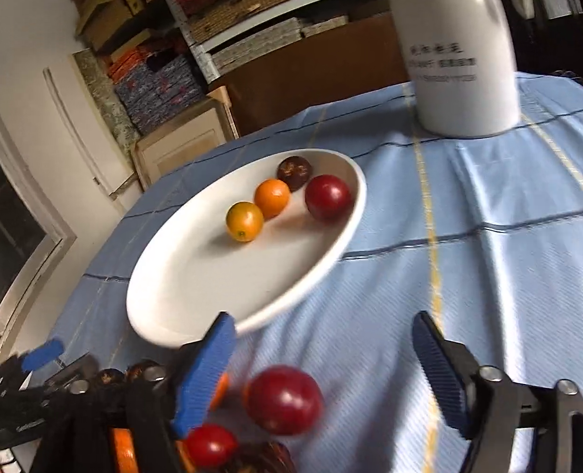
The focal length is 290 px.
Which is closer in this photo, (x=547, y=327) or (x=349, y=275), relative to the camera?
(x=547, y=327)

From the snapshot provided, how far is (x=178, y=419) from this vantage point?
0.202 ft

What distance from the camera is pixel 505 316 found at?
12.7 centimetres

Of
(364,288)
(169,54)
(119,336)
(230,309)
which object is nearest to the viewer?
(364,288)

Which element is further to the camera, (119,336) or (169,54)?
(169,54)

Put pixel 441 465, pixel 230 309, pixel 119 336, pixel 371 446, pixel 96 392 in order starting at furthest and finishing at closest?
pixel 119 336 → pixel 230 309 → pixel 371 446 → pixel 441 465 → pixel 96 392

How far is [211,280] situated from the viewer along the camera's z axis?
26.8 cm

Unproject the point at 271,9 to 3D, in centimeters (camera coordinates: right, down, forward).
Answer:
(-10.5, -86.2, 85.8)

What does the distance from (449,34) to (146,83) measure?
4.924ft

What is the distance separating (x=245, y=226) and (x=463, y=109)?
26.1cm

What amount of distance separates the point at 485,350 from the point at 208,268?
0.25 m

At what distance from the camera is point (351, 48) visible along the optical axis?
0.89 metres

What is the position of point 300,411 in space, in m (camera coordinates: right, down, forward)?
(0.002, 0.084, 0.122)

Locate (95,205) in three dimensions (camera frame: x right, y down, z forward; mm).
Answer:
(-993, -156, 1214)

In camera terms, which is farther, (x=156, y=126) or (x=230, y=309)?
(x=156, y=126)

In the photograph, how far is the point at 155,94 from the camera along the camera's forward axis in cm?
126.3

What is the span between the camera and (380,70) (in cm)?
91.2

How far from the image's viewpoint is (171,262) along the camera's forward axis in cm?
31.6

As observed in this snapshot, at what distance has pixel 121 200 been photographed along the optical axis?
1.35m

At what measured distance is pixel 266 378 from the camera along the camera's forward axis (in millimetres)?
133

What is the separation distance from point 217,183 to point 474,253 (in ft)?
1.02

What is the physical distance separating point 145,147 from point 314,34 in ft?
3.18

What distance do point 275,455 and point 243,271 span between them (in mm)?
165
